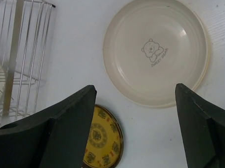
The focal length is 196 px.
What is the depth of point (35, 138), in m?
0.067
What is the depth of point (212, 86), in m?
0.330
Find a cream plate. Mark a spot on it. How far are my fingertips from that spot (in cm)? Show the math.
Where the fingertips would meet: at (135, 88), depth ≈ 14.9 cm
Cream plate: at (155, 49), depth ≈ 36.3 cm
Forward = object depth - fingertip depth = 36.3 - 14.9 = 21.4 cm
Right of the fingertips ≈ 3.1 cm
Down from the fingertips ≈ -4.5 cm
Distance = √(forward² + right² + down²) = √(21.4² + 3.1² + (-4.5)²) = 22.1 cm
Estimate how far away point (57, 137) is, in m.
0.084
